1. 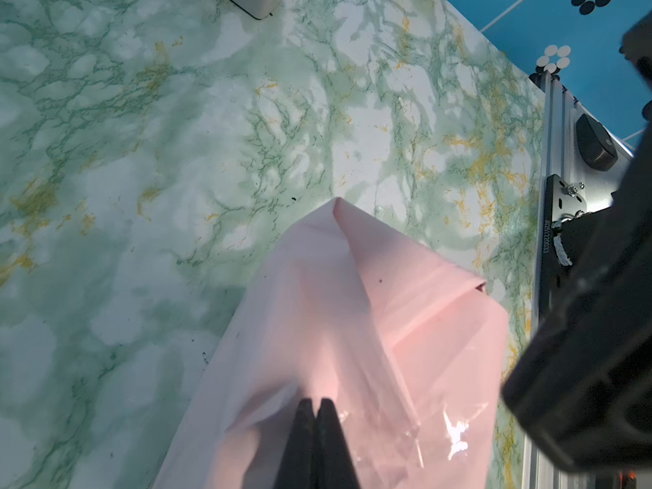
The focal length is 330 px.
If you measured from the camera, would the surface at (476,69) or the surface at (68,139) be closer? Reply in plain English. Pretty sure it's the surface at (68,139).
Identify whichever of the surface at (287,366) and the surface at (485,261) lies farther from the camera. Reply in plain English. The surface at (485,261), by depth.
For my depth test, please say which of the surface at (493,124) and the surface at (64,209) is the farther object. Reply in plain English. Farther: the surface at (493,124)
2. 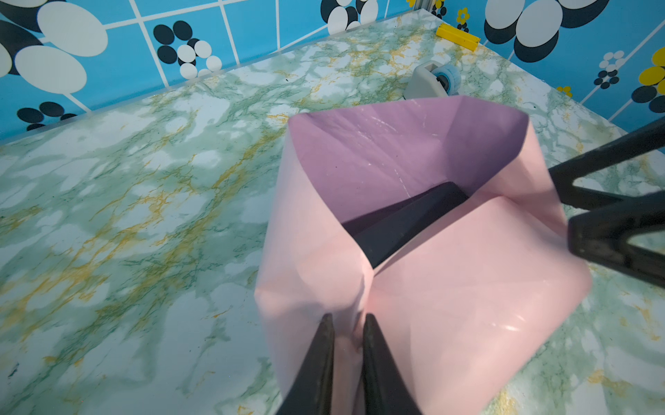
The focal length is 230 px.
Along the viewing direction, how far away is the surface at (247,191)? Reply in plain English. I'd say 27.7 cm.
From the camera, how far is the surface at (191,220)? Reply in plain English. I'd estimate 25.3 cm.
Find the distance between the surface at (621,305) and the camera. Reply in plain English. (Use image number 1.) I'd say 6.1 cm.
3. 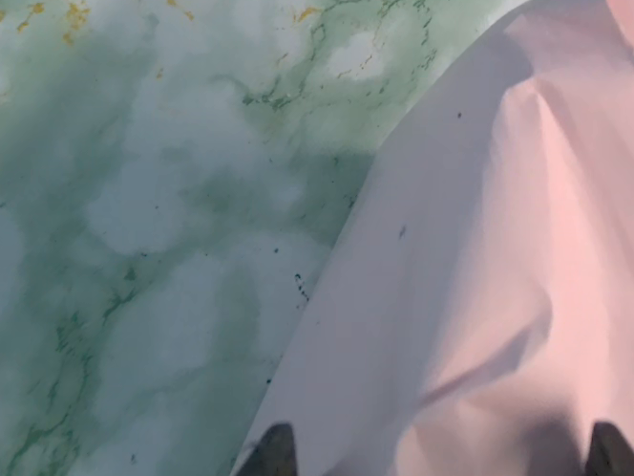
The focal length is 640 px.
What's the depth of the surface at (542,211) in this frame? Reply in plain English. It's roughly 9.4 cm from the lens.
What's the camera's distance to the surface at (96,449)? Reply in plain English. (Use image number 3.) It's about 20.7 cm away.
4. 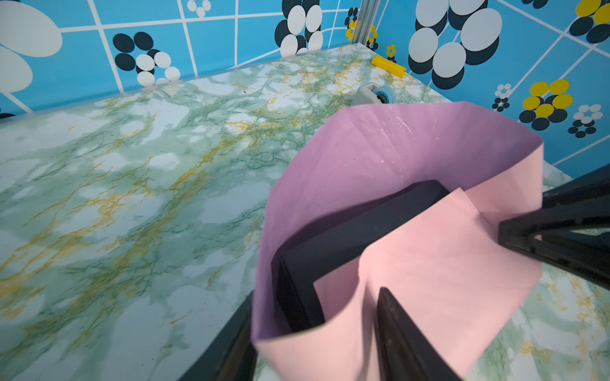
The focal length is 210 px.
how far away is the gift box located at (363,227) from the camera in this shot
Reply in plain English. 12.5 cm or so.
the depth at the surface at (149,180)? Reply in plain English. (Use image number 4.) Estimated at 25.3 cm.
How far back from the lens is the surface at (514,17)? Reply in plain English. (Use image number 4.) Estimated at 44.7 cm.
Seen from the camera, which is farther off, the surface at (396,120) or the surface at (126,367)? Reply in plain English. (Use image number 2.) That's the surface at (126,367).
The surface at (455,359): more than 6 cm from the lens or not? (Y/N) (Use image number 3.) Y
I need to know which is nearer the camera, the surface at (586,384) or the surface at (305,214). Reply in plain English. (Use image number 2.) The surface at (305,214) is the nearer one.
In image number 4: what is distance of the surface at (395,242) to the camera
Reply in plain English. The surface at (395,242) sits about 11.5 cm away.
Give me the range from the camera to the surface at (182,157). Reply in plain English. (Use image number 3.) I'd estimate 21.7 cm.
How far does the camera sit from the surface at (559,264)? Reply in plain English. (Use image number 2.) Somewhere near 9.6 cm.
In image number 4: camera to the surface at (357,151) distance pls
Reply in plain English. Roughly 13.3 cm from the viewpoint.
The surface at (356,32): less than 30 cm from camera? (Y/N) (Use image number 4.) N
